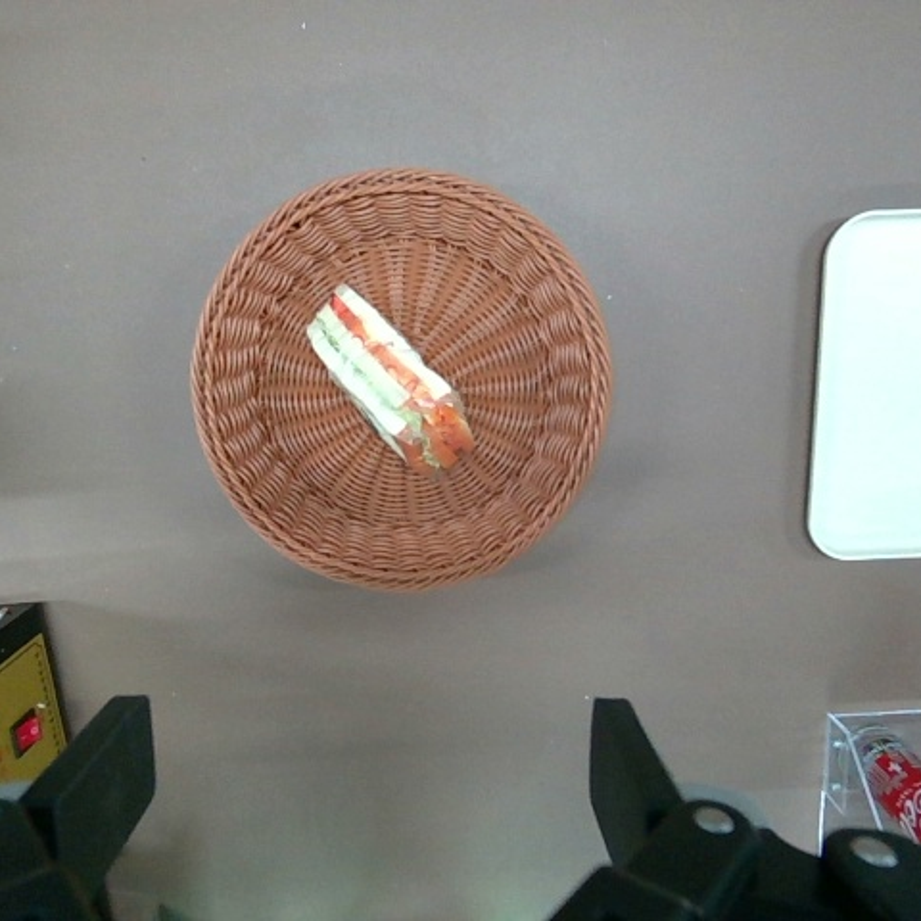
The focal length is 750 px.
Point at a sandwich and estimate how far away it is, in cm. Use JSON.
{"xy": [386, 377], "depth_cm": 46.2}
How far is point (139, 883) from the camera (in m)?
0.660
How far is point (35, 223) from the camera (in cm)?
55.3
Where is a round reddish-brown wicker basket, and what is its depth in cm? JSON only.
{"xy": [258, 463], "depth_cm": 56.0}
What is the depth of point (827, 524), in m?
0.589
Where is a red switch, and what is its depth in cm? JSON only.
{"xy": [29, 732], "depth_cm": 56.5}
